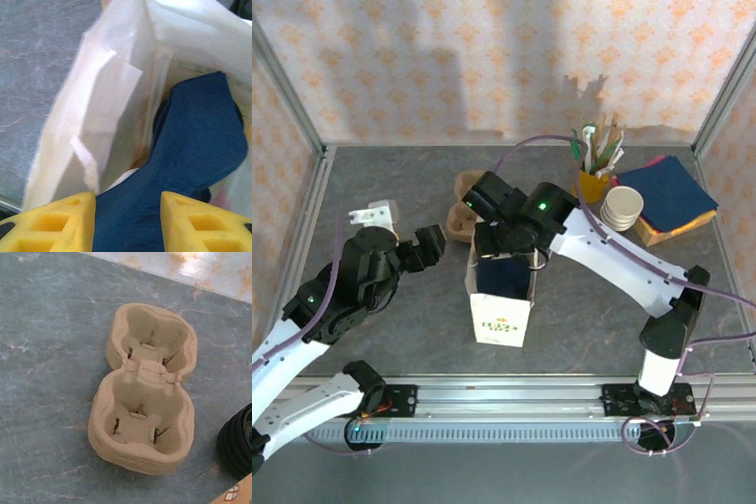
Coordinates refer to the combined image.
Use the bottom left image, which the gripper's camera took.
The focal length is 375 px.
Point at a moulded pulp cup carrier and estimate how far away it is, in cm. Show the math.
Pixel: (143, 392)
Opposite edges: (103, 378), (190, 400)
Size in the image = √((190 - 103)² + (400 - 378)²) = 90 px
Actual size ≈ 9.7 cm
Depth = focal length × actual size / size in the image = 375 × 9.7 / 90 = 40.4 cm
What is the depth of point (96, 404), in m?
0.368
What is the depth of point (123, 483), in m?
0.407
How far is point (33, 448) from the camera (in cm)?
39.1
